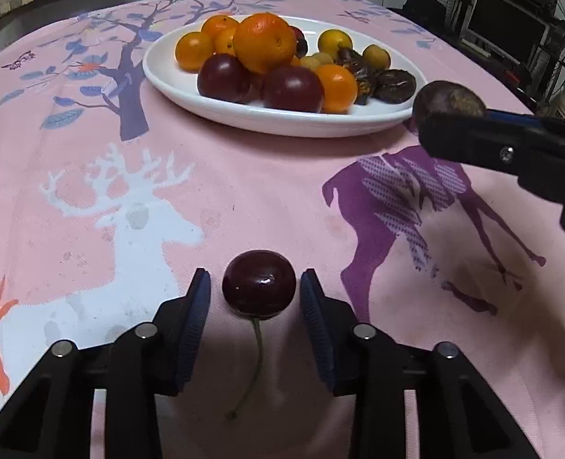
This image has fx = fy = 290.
Where along the depth axis is the cherry near (x=259, y=289), counting from the camera? Report lengths in cm.
Answer:
It's roughly 10.7 cm from the lens.
what's the real distance the spot at pixel (x=423, y=43) to the cherry near (x=259, y=289)
Report lengths in cm.
Answer:
I'd say 50.1 cm.
Work out how far the spot at pixel (x=410, y=173) is from the camera's viewpoint. Report lengths in cm.
Answer:
18.3 cm from the camera.
how far away is the spot at pixel (x=345, y=212) from the camera in this shot
Report lengths in cm.
Answer:
15.8 cm or so.
